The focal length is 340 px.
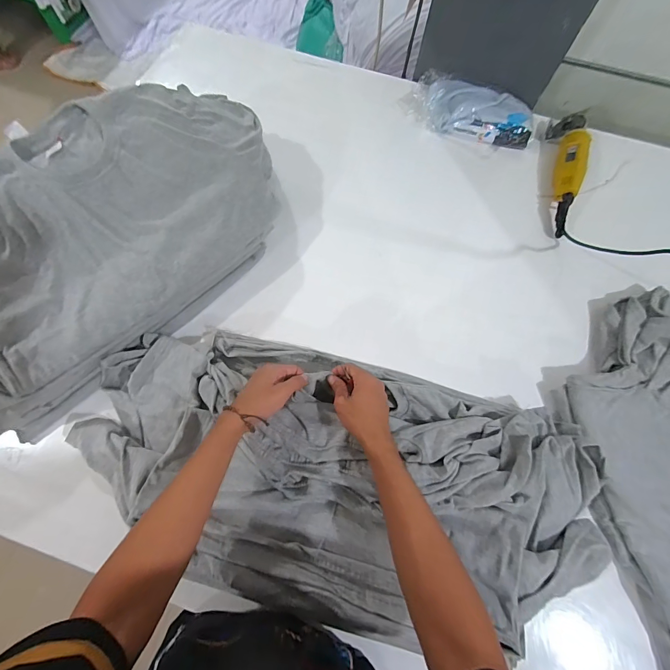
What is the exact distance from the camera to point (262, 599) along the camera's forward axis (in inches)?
18.36

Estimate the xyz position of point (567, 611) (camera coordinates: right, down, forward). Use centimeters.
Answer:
(36.5, 43.3, 53.3)

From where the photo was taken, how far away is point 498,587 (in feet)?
1.545

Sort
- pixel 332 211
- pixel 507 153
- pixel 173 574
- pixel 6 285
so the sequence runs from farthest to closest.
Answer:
pixel 507 153 → pixel 332 211 → pixel 6 285 → pixel 173 574

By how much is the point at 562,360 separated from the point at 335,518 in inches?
20.11

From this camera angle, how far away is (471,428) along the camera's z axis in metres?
0.551

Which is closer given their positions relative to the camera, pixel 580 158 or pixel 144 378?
pixel 144 378

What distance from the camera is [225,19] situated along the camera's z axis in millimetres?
2106

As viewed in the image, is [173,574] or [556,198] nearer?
[173,574]

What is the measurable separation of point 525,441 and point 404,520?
9.88 inches

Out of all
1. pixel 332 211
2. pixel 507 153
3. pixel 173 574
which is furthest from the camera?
pixel 507 153

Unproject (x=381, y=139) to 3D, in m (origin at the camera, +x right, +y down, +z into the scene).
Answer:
(0.116, -0.486, 0.844)

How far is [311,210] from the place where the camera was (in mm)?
743

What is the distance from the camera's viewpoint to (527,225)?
0.768 m

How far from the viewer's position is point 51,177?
52.2 centimetres

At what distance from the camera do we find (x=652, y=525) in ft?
1.699

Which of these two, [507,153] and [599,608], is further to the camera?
[507,153]

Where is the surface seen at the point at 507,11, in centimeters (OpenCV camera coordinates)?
(39.0, -72.9, 76.6)

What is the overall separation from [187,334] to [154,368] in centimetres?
10.0

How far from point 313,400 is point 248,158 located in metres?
0.451

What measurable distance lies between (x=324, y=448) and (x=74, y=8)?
258.4cm

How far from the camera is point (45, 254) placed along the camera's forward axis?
20.82 inches

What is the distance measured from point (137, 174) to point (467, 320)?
64.2cm
